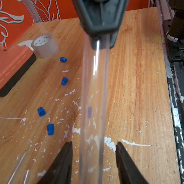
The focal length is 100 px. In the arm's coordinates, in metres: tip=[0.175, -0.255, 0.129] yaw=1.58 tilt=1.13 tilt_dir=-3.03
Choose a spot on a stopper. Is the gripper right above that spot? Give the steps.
Stopper: pixel (50, 129)
Where the gripper would land: (109, 159)
Error right in the picture ≈ -0.125 m
Error up in the picture ≈ 0.055 m
Picture right, in the arm's axes = (cos(yaw), sin(yaw)) = (cos(1.58), sin(1.58)) = (-0.009, 1.000)
Picture up, in the arm's axes = (-sin(yaw), cos(yaw)) = (-1.000, -0.009)
Move = error right × picture right + error up × picture up = -0.125 × (-0.009, 1.000) + 0.055 × (-1.000, -0.009) = (-0.054, -0.125) m
Target = tip + move = (0.175, -0.255) + (-0.054, -0.125) = (0.121, -0.380) m
Distance to move = √((-0.054)² + (-0.125)²) = 0.136 m
Lined up (within 0.02 m)? 0.136 ≥ 0.02, so no
